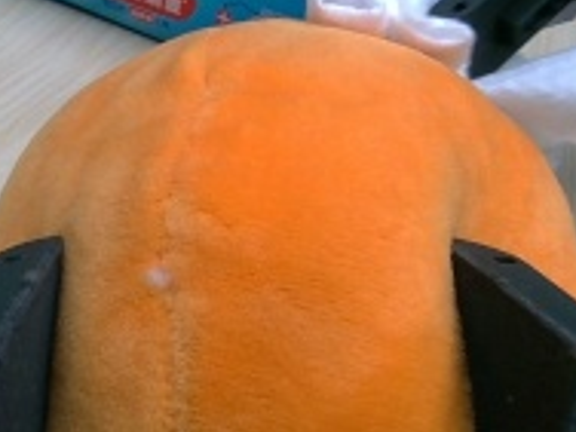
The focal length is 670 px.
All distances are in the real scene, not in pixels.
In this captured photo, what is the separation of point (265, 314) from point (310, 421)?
0.51 inches

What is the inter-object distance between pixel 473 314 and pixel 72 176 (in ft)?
0.19

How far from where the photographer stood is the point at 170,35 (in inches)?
11.83

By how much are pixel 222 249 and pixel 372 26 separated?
6.7 centimetres

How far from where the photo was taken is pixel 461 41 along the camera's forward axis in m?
0.14

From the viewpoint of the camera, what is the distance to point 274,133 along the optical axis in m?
0.09

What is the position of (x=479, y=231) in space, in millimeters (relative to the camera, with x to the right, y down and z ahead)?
(27, 2, 101)

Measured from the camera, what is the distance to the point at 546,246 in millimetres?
108

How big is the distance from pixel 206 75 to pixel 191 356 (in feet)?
0.14

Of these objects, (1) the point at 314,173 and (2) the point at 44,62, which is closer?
(1) the point at 314,173

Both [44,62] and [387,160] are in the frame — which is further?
[44,62]

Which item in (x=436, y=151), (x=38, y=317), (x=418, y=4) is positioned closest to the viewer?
(x=38, y=317)

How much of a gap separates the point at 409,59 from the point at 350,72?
12mm

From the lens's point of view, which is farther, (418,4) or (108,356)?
(418,4)

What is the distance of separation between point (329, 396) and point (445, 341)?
18 millimetres

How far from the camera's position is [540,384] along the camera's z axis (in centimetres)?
7.6

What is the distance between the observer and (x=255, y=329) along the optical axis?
0.08m

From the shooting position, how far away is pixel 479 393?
0.09m

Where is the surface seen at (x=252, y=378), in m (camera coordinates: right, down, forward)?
(-0.004, 0.018, 0.075)

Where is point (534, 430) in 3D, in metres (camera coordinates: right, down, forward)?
(0.027, 0.024, 0.077)

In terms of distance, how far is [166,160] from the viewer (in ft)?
0.28

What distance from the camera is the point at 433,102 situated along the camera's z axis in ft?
0.33

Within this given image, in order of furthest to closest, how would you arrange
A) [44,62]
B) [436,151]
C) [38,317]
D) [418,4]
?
[44,62]
[418,4]
[436,151]
[38,317]
